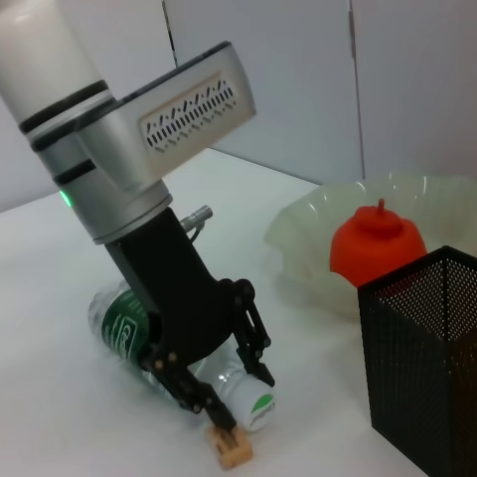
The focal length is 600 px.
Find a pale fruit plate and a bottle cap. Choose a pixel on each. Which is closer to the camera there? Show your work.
Pale fruit plate: pixel (458, 213), depth ≈ 57.0 cm
Bottle cap: pixel (250, 401), depth ≈ 39.4 cm
Depths: 39.4 < 57.0
Closer: bottle cap
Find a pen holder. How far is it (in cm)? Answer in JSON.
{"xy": [449, 320], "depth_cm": 39.7}
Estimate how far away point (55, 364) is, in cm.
52.8
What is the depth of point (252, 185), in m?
0.814
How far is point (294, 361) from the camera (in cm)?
47.6
